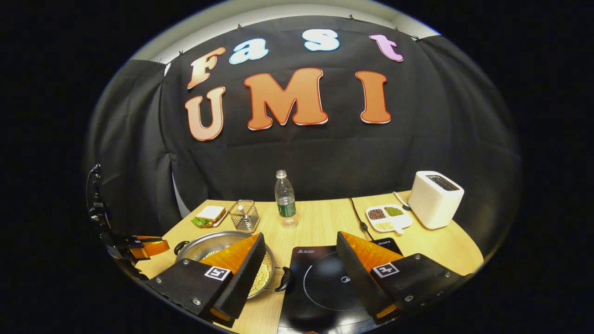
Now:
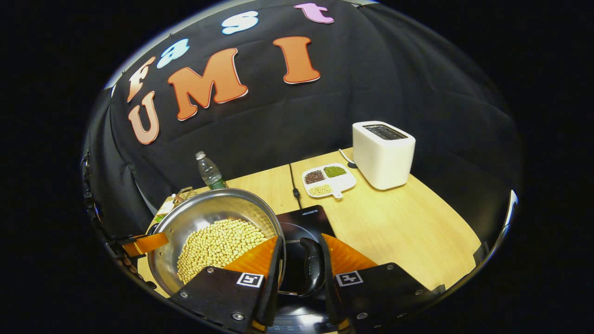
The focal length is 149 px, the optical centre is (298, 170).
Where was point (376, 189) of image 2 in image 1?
[427, 229]
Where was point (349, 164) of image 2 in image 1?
[403, 206]
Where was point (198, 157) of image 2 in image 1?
[279, 176]
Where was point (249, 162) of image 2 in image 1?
[309, 188]
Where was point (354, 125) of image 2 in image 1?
[418, 173]
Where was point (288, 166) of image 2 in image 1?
[349, 200]
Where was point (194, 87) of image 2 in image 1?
[274, 99]
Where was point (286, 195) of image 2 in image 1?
[350, 227]
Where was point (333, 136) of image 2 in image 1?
[389, 177]
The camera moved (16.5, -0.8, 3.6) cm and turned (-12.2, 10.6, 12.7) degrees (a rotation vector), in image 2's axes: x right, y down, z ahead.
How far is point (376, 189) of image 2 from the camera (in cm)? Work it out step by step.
Same point in image 1: (427, 229)
Lens distortion: too large to triangulate
Depth by eye ~ 39.1 cm
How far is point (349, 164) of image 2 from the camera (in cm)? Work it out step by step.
Same point in image 1: (403, 206)
Lens distortion: too large to triangulate
Depth by eye ~ 53.5 cm
